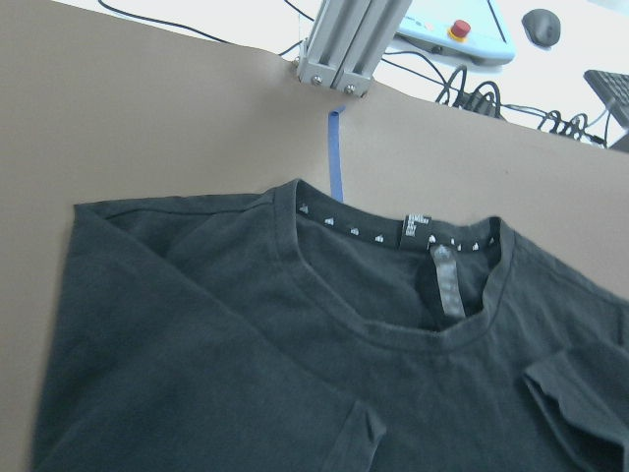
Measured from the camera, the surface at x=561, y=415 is 0.31 metres away.
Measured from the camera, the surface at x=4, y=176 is 0.28 metres away.
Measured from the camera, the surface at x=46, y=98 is 0.32 metres away.
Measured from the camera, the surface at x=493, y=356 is 0.32 metres away.
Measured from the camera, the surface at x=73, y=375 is 0.23 metres away.
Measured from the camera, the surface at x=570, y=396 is 0.32 metres away.
